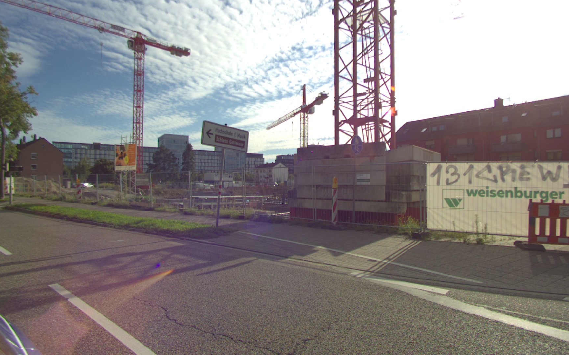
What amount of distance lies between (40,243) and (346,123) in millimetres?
11773

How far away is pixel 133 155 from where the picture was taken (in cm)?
2386

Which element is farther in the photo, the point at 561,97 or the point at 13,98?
the point at 561,97

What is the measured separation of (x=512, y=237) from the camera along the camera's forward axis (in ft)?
29.1

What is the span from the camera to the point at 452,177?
28.1ft

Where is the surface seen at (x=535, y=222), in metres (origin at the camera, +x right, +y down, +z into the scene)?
(5.88, 1.01, 7.86)

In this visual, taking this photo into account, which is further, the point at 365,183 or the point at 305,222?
the point at 305,222

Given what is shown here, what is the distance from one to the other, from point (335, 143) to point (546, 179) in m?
7.89

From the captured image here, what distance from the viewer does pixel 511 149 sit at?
153 feet

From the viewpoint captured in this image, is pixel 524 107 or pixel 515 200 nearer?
pixel 515 200

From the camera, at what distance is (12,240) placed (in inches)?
332

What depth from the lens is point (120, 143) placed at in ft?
81.8

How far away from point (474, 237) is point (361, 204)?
3.92 metres

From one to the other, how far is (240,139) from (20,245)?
634 centimetres

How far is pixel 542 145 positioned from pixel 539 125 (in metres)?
2.74

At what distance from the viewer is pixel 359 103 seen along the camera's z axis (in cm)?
1588

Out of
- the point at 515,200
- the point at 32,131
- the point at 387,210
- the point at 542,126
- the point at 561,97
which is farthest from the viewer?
the point at 561,97

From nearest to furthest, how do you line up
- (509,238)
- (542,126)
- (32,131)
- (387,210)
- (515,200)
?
(515,200) < (509,238) < (387,210) < (32,131) < (542,126)

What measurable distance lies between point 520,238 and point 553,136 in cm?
4551

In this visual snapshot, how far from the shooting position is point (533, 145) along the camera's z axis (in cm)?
4579

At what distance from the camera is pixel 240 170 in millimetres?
13110

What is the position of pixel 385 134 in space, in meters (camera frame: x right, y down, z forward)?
(4.53, -1.86, 14.77)

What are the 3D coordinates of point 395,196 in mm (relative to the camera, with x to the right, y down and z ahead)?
(3831, 644, 11389)
